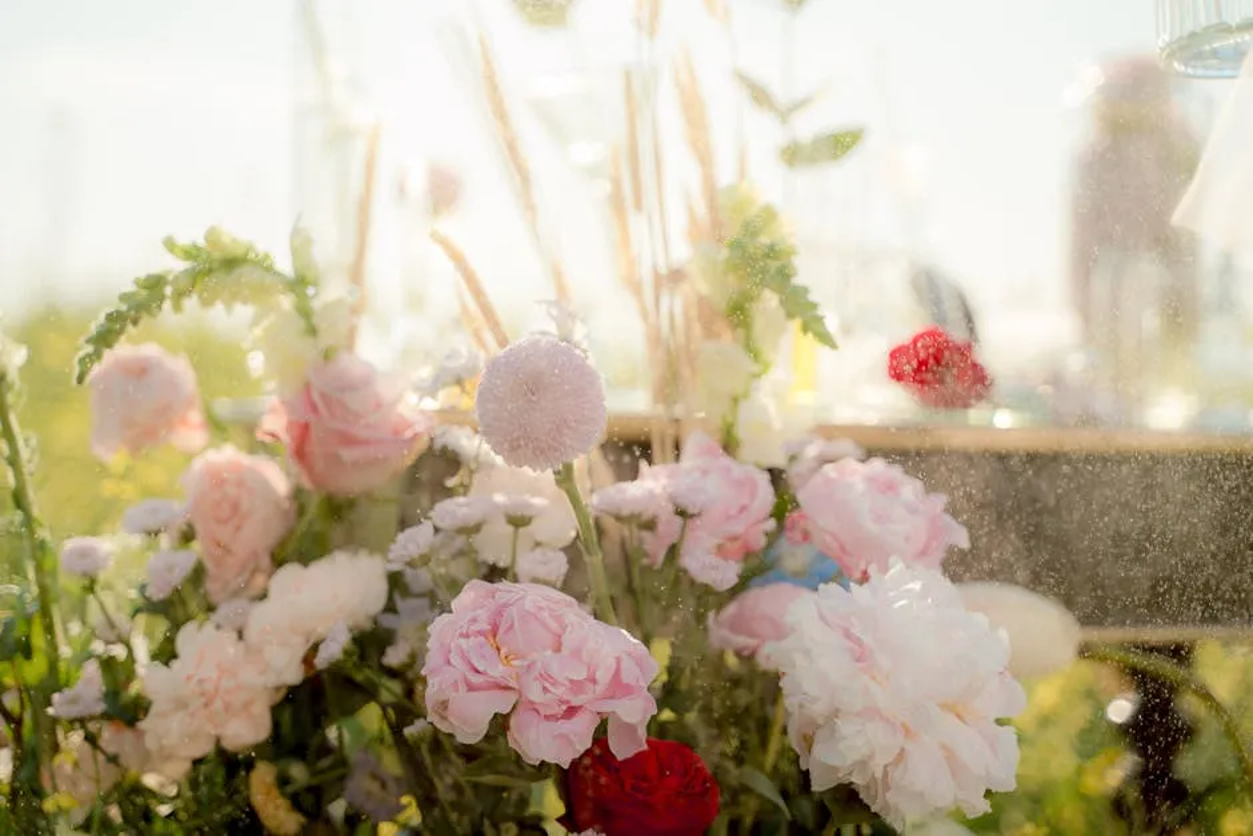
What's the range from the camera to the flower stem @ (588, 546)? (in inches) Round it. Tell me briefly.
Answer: The flower stem @ (588, 546) has a depth from the camera of 34 in.
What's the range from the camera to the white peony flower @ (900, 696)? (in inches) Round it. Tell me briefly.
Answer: The white peony flower @ (900, 696) has a depth from the camera of 32 in.
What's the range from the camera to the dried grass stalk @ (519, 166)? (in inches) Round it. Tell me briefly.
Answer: The dried grass stalk @ (519, 166) has a depth from the camera of 41 in.
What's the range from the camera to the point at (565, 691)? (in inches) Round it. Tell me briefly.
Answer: The point at (565, 691) has a depth from the camera of 31 in.
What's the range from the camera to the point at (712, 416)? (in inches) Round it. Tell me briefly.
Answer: The point at (712, 416) has a depth from the camera of 40 in.
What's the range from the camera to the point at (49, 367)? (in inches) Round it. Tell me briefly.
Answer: The point at (49, 367) has a depth from the camera of 51 in.
